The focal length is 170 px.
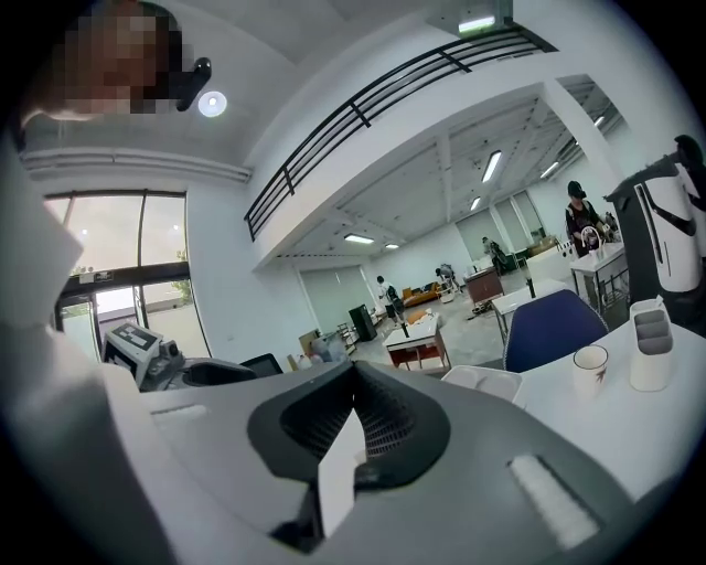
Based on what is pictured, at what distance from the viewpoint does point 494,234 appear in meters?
4.194

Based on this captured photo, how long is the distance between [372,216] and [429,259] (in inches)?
115.68

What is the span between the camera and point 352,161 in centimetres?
166.7

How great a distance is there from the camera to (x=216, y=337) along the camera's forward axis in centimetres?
217.3

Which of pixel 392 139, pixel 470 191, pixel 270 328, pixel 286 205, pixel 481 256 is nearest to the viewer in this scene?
pixel 392 139

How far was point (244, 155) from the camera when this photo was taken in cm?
281.2

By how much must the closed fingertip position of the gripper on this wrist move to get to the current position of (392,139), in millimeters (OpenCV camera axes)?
(378, -1512, 1298)

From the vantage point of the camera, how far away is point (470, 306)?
357.3 centimetres

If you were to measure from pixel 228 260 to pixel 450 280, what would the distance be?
5892 millimetres

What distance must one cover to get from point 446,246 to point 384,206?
3.047 m

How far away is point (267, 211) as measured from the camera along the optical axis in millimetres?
2846

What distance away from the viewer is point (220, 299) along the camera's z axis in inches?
94.80

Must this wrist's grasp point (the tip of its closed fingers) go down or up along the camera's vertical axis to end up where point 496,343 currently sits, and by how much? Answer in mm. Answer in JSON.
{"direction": "down", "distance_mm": 814}

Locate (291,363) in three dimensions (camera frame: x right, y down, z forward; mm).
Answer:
(-1265, 1636, 2942)

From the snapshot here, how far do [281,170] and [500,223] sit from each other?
5978mm

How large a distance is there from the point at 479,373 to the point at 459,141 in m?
2.887

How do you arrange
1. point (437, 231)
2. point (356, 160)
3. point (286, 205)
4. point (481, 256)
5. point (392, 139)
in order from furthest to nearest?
point (437, 231) → point (481, 256) → point (286, 205) → point (356, 160) → point (392, 139)

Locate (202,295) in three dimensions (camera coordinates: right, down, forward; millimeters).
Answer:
(-2585, 253, 2202)

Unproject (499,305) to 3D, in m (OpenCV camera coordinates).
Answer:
(1.408, 0.247, 1.338)

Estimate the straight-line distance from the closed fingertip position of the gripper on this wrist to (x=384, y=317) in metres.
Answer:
6.139

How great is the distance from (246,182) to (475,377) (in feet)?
16.496

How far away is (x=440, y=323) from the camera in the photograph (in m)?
3.393

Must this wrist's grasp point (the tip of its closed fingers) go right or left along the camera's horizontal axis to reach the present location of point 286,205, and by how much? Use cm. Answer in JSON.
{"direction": "left", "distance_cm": 105.6}

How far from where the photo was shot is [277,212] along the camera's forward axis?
2423mm

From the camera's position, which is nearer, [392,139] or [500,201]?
[392,139]

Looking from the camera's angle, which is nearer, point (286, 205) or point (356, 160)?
point (356, 160)

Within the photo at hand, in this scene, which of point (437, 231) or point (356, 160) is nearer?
point (356, 160)
